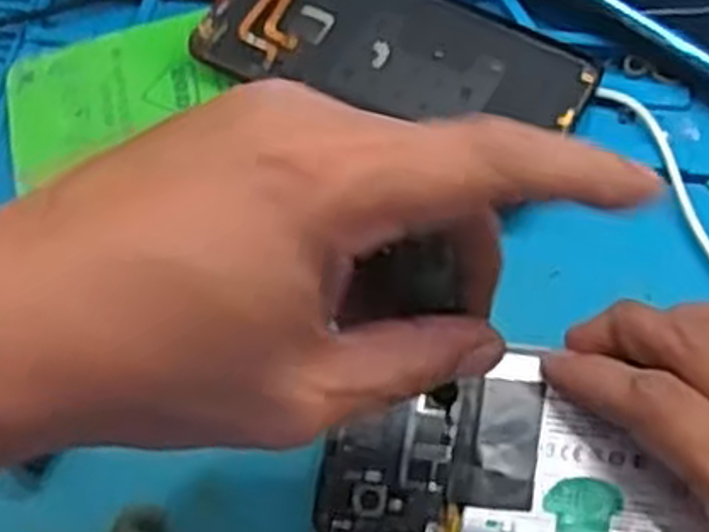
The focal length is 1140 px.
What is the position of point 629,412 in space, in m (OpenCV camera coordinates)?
(0.085, 0.045, 0.351)

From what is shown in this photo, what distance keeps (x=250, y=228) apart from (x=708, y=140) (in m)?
0.243

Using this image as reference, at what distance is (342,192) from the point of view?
261 mm

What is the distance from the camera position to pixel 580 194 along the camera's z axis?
283 millimetres

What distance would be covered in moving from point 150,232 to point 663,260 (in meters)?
0.226

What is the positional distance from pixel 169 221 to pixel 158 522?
0.171 meters

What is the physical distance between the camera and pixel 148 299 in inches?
10.02

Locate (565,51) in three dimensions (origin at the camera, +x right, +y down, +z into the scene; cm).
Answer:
(8.6, -8.8, 45.6)

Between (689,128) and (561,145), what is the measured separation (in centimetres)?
17.5

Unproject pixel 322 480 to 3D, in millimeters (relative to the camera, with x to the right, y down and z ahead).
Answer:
(-10, 71, 397)

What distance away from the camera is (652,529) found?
37.1cm

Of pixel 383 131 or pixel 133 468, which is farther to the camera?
pixel 133 468

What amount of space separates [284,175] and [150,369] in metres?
0.051

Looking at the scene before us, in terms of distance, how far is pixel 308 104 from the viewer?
0.903 ft

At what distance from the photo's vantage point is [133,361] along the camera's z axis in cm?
26.0

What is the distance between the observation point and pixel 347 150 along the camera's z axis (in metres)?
0.264

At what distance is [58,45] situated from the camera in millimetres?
495

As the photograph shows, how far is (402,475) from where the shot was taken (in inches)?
15.45

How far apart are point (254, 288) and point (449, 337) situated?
7.5 centimetres
